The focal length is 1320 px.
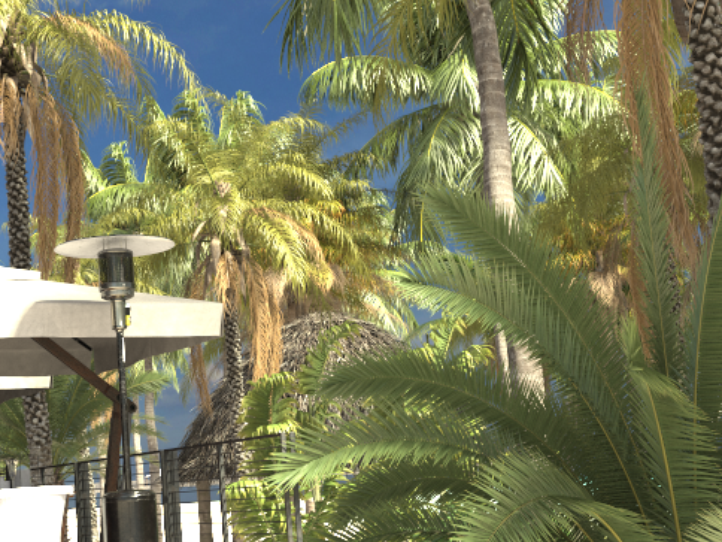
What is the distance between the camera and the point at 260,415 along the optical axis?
17.1m

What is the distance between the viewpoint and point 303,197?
113 ft

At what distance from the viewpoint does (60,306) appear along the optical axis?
310 inches

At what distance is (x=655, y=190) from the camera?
8244 millimetres

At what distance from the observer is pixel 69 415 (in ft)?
77.5

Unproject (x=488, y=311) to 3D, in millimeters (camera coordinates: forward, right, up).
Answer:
(7540, 718, -230)

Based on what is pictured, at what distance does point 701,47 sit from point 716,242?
146 inches

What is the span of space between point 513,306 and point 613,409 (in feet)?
3.85

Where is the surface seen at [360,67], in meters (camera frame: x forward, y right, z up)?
(32.68, -0.03, 4.98)

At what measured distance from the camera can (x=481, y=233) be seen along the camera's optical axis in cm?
862

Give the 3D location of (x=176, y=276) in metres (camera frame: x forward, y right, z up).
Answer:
(42.03, -5.90, -0.19)

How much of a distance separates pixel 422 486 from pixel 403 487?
18 cm

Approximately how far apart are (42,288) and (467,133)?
78.7 ft

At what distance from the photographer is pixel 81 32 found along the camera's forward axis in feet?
71.9

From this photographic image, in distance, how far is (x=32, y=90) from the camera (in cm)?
2274

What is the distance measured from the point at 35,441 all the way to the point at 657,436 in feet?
53.6

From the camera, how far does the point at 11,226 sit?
22.4 metres

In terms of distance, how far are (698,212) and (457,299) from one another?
18847 millimetres
